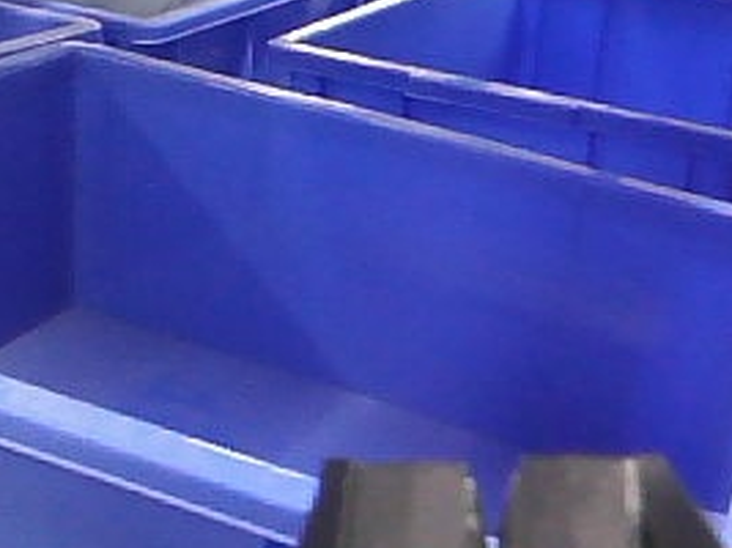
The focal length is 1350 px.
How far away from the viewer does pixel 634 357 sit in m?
0.686

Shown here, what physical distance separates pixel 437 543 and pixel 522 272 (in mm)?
607

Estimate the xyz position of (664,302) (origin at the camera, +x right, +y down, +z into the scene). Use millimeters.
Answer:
(150, 15, 672)

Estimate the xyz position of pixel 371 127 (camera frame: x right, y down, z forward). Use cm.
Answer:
(0.3, -7.9, 72.0)

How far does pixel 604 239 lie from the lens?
679mm

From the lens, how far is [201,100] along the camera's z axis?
760 millimetres

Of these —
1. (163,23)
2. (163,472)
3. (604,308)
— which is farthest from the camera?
(163,23)

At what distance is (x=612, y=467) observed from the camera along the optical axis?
0.365 feet

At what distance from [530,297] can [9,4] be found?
0.426 meters

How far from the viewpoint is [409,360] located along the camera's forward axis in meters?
0.737

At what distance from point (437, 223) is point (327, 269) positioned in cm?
7.4

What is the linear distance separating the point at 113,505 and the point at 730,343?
0.339m

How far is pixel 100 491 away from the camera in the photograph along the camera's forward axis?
0.447m

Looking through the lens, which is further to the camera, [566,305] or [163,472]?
[566,305]

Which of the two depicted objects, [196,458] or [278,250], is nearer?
[196,458]

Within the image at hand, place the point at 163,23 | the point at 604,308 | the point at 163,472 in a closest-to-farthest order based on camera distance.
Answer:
the point at 163,472
the point at 604,308
the point at 163,23

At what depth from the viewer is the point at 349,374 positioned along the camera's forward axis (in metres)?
0.761

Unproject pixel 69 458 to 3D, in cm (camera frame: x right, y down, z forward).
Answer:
(-9.0, 5.6, 42.7)

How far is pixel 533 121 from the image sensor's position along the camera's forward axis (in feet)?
2.662

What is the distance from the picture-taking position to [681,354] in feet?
2.213

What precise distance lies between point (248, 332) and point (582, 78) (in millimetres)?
548

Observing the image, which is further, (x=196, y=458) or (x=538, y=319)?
(x=538, y=319)

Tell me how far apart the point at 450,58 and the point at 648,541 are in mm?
1037
